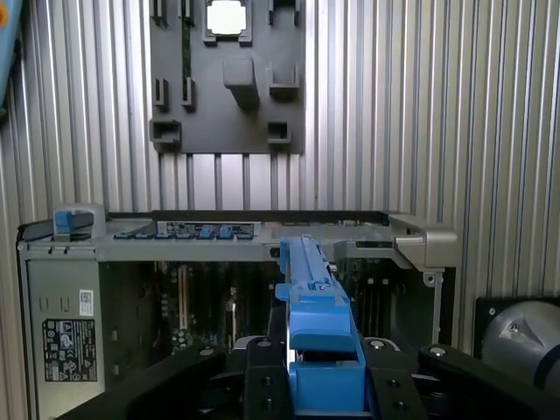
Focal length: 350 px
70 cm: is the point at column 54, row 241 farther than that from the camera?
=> No.
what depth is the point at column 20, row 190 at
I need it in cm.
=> Roughly 47 cm.
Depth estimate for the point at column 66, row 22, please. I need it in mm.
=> Roughly 464 mm.
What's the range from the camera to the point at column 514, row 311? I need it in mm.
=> Roughly 502 mm.
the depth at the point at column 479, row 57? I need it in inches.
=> Roughly 19 in.
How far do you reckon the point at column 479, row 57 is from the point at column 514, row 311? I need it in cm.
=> Roughly 37 cm.
